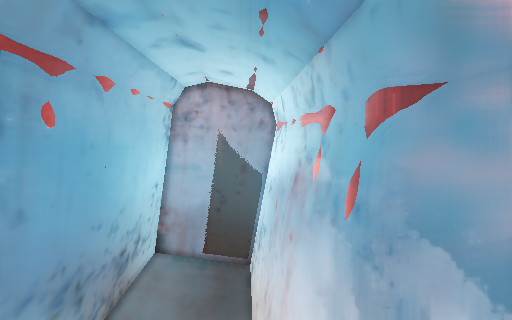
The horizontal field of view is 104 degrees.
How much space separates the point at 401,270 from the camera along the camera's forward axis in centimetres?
11.4

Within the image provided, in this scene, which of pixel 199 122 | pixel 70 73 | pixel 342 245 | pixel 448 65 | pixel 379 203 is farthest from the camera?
pixel 199 122

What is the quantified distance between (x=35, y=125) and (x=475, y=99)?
383 millimetres

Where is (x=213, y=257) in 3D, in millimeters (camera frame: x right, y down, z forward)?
(-152, 349, 723)

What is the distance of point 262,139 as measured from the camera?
67.7cm

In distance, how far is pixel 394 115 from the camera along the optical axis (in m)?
0.140

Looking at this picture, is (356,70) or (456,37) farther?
(356,70)

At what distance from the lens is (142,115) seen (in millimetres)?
469

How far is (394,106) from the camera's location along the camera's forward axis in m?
0.141

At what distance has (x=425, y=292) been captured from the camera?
0.324 feet

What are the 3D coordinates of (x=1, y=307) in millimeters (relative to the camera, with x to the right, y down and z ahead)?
(-291, 169, 231)

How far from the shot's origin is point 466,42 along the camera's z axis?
9.3 centimetres

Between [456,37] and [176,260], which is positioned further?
[176,260]

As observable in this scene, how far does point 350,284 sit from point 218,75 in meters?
0.537

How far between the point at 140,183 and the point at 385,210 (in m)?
0.540

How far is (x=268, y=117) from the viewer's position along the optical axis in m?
0.669

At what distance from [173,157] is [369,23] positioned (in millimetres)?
637

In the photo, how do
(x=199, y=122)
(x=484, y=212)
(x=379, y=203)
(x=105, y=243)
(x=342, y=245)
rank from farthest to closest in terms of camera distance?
(x=199, y=122), (x=105, y=243), (x=342, y=245), (x=379, y=203), (x=484, y=212)

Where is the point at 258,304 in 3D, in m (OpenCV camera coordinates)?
(0.006, 0.342, 0.478)

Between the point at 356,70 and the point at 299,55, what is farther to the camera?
the point at 299,55

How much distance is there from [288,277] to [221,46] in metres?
0.390

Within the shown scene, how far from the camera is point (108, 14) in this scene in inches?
10.07

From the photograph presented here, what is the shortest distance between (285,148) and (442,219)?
0.382 m
